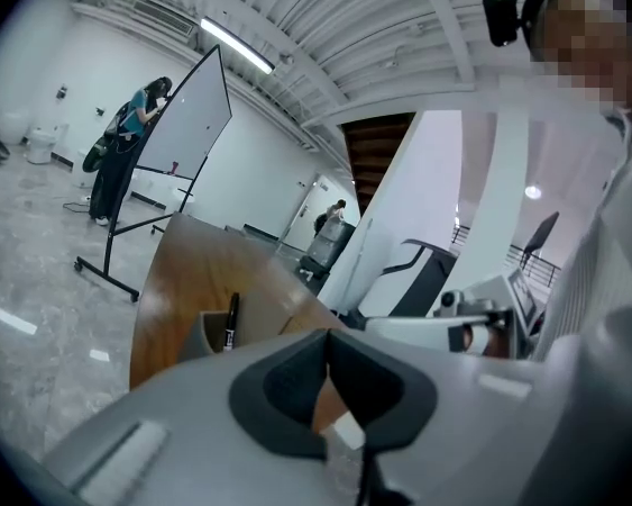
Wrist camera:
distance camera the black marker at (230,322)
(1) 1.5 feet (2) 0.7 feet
2
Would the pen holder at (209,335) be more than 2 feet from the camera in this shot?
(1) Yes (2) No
2
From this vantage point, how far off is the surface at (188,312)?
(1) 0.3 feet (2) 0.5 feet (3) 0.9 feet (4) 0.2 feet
3
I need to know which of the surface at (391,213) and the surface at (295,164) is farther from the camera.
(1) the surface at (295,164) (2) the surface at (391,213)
1
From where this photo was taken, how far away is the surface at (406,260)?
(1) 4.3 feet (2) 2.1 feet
1
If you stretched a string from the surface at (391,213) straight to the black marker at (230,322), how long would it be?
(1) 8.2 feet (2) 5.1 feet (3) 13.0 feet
2
